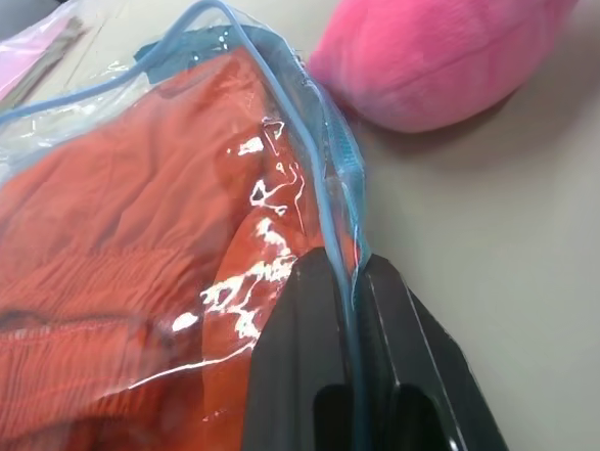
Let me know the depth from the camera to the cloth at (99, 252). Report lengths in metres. It's about 0.136 m away.
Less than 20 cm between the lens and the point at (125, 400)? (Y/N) Y
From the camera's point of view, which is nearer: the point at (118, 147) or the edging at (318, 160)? The edging at (318, 160), I think.
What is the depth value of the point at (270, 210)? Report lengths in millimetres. Around 120 mm.
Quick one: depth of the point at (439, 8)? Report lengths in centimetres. I'd estimate 11.0 cm.
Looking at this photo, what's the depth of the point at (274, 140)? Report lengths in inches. Approximately 5.3 in.
